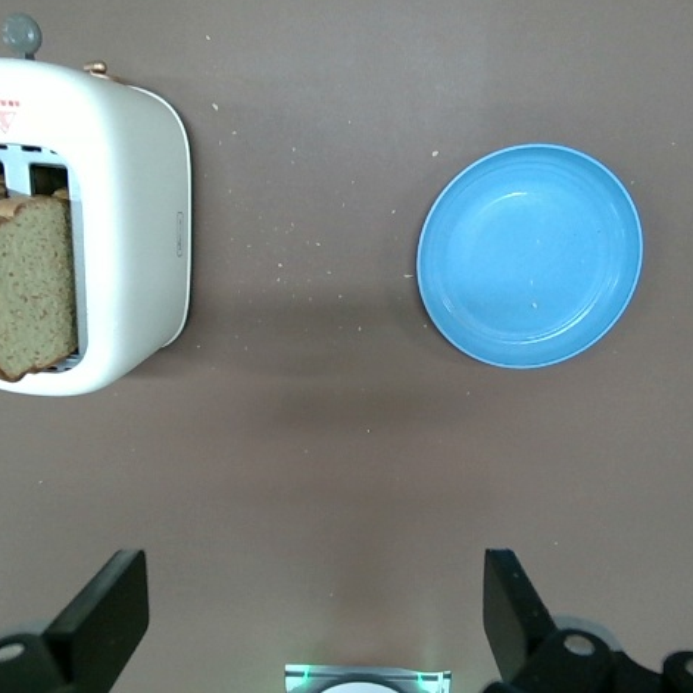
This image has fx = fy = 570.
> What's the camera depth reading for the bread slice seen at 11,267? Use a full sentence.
The photo places the bread slice seen at 11,267 at a depth of 13.1 in.
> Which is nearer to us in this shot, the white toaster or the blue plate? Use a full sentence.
Comparing the white toaster and the blue plate, the smaller distance from the camera belongs to the white toaster.
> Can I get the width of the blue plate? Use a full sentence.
Measured across, the blue plate comes to 7.8 in.
